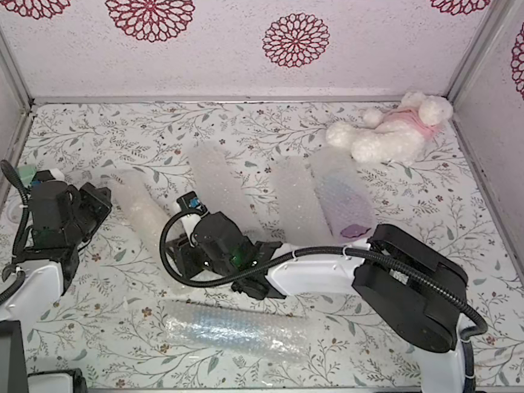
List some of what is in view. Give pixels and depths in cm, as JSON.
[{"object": "white pink plush toy", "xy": [390, 137], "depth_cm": 101.0}, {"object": "bubble wrapped purple vase", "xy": [345, 199], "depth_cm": 93.0}, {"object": "bubble wrapped item front", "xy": [286, 335], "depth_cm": 80.3}]
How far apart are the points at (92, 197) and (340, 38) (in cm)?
73.2
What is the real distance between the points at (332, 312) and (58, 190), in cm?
56.3
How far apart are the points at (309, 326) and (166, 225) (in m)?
0.349
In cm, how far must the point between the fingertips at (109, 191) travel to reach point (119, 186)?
9.4
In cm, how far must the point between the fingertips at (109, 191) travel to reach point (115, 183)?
10.0
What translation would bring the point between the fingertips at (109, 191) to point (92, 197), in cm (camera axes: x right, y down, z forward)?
-0.1, -0.1, -11.2
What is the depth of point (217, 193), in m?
0.954
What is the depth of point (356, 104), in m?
1.236
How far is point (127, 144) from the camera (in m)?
1.139
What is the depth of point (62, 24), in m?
1.095
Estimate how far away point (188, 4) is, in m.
1.065
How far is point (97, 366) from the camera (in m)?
0.812
